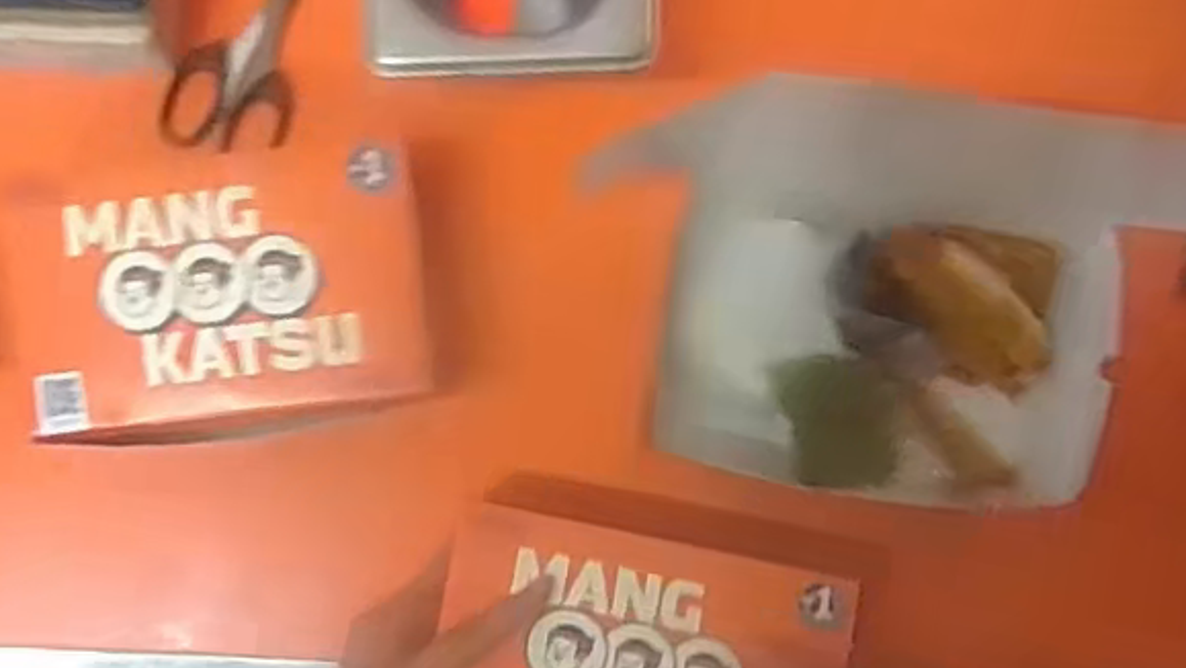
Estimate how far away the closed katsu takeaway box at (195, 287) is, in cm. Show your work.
Edges: (20, 315), (423, 263)
Real span ≈ 18.0 cm
Span in the image = √((423 - 20)² + (315 - 263)²) = 406 px
Focal length ≈ 1160 px
Distance from the camera = focal length × real span / span in the image = 1160 × 18.0 / 406 = 51.4 cm
